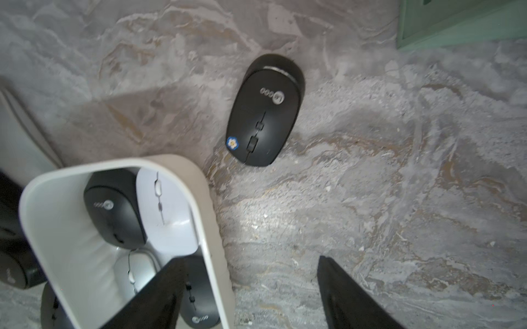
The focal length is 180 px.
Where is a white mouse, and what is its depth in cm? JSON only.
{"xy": [165, 213], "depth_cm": 19.3}
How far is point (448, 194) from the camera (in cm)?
19.9
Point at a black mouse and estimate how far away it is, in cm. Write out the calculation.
Position in the image: (268, 102)
Endpoints: (235, 99), (294, 121)
Size in pixels = √((294 − 235)² + (121 − 99)²) = 63 px
True size ≈ 5.6 cm
Depth = focal length × true size ÷ size in pixels = 180 × 5.6 ÷ 63 = 16.0 cm
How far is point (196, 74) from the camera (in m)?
0.184
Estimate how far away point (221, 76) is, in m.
0.183
